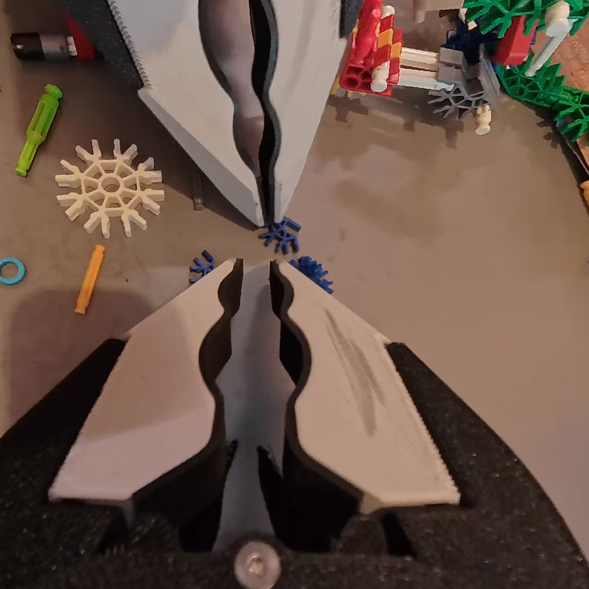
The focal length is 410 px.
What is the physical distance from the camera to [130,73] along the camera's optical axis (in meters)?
0.106

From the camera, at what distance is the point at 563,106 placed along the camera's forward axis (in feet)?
0.722

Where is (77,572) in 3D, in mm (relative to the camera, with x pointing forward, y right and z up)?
(47, -27, -35)

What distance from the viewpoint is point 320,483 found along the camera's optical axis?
0.070 m

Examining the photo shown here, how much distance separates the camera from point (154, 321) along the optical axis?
3.89 inches

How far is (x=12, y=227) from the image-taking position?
137 mm

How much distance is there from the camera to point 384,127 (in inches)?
7.81

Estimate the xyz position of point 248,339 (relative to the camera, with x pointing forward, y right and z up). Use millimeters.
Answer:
(154, -19, -18)

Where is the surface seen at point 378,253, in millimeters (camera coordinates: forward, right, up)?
(181, 35, 17)

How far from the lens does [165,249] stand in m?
0.152

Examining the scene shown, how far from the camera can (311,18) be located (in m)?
0.112

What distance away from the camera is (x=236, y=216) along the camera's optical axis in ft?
0.540
